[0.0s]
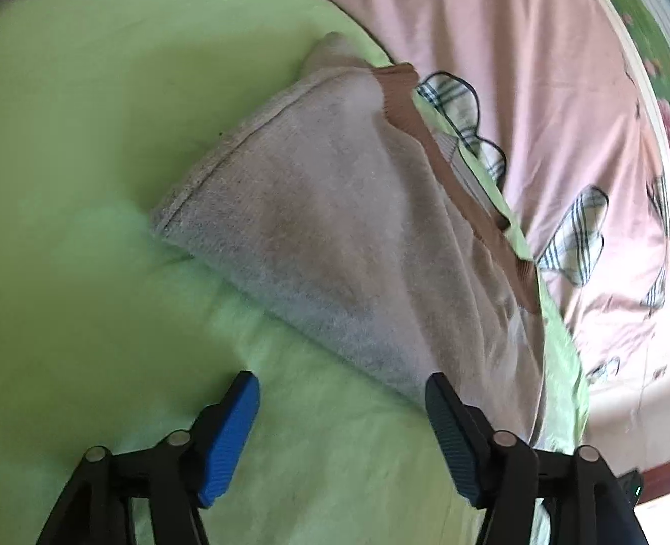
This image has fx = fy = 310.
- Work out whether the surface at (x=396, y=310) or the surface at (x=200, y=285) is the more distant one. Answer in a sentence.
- Ranking the surface at (x=396, y=310) and the surface at (x=200, y=285) by depth, the farther comes out as the surface at (x=396, y=310).
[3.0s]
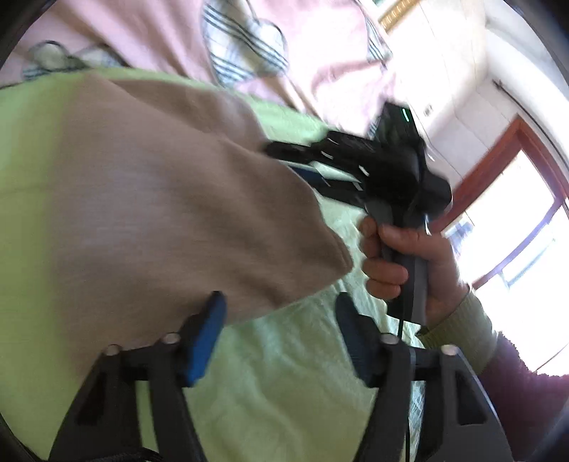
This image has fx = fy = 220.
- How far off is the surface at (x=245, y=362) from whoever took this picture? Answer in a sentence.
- The z-distance from the camera to the surface at (x=245, y=362) is 14.8 centimetres.
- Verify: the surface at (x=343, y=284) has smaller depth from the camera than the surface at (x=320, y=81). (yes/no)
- yes
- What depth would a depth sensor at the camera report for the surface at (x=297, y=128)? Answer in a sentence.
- From where the picture was taken, the surface at (x=297, y=128) is about 41.3 centimetres away.
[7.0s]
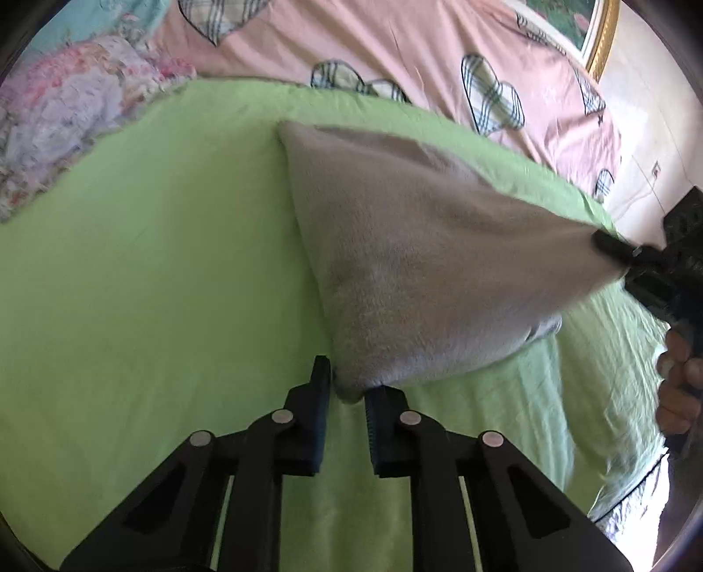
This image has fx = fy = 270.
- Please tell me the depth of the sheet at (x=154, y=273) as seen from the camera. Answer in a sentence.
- The distance from the camera to the sheet at (x=154, y=273) comes out to 14.6 centimetres.
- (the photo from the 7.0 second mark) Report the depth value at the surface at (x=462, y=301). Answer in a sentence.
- Looking through the camera, the surface at (x=462, y=301) is about 13.1 centimetres away.
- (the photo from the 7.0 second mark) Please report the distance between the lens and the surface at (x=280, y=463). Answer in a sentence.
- The surface at (x=280, y=463) has a depth from the camera of 6.4 centimetres.
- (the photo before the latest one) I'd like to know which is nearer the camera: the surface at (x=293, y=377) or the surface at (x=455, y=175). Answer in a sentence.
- Looking at the surface at (x=293, y=377) and the surface at (x=455, y=175), the camera sits closer to the surface at (x=293, y=377).
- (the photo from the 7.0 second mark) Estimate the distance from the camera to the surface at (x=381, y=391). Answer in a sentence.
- In camera coordinates, the surface at (x=381, y=391) has a depth of 9.8 centimetres.
